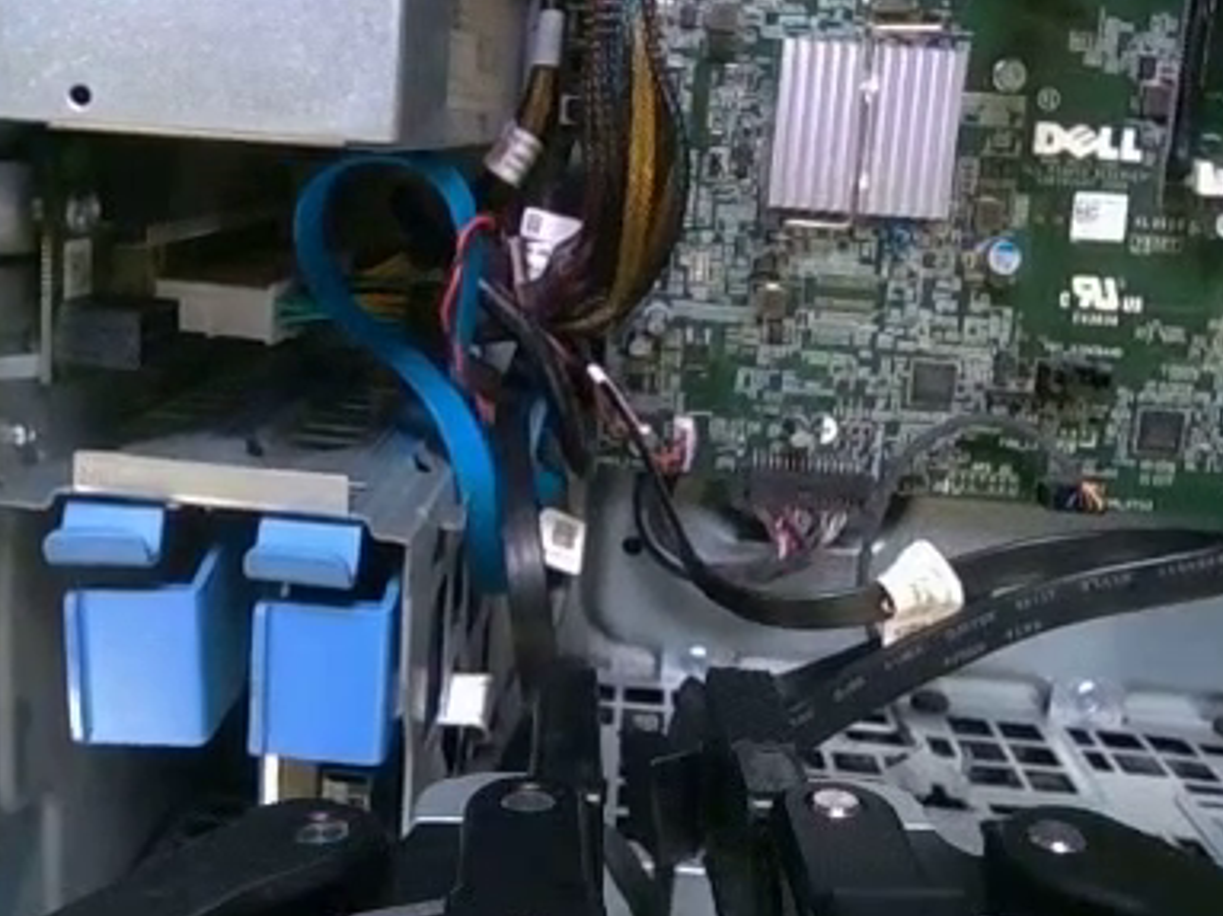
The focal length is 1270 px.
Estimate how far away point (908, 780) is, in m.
0.30
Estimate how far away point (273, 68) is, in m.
0.17
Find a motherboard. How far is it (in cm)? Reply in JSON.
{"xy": [1160, 151], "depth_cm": 30.5}
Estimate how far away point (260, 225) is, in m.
0.27
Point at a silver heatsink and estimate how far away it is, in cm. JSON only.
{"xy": [866, 113], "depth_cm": 30.2}
